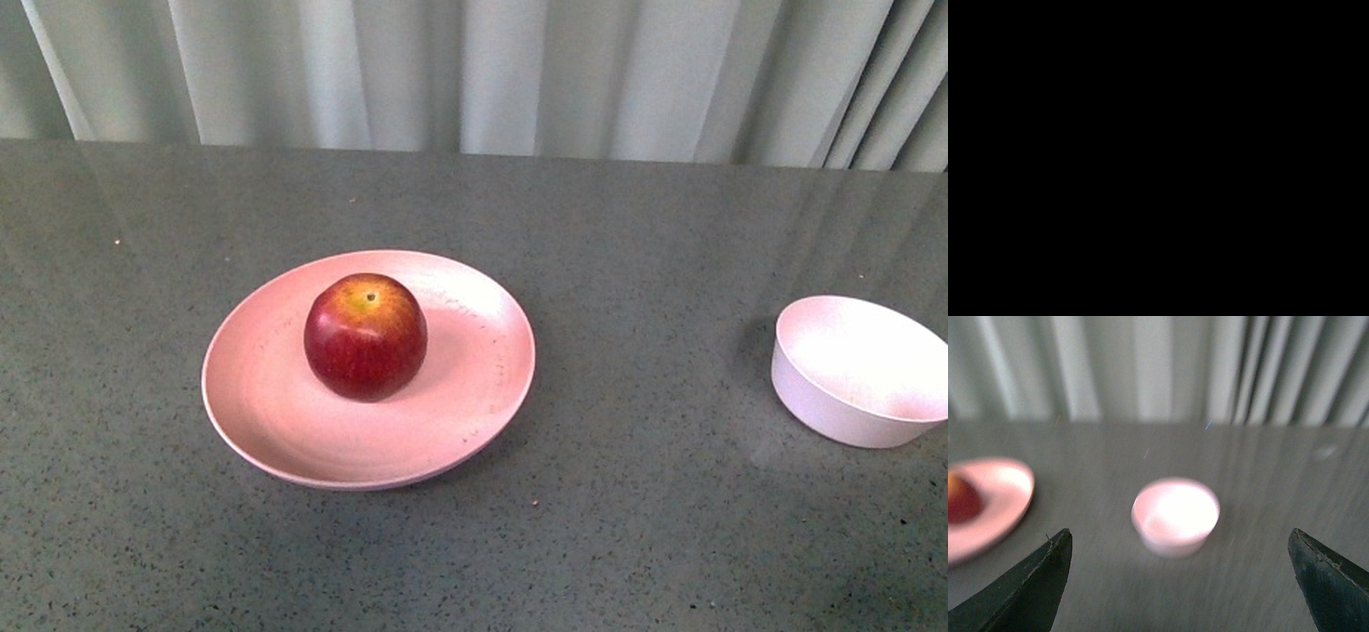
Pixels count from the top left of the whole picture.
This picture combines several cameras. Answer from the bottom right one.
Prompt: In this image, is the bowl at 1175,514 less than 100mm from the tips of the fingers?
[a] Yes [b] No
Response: [b]

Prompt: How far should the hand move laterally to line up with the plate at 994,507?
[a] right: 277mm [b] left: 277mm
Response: [b]

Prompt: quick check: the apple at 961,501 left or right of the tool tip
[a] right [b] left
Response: [b]

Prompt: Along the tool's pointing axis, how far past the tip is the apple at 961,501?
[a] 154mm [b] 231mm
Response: [b]

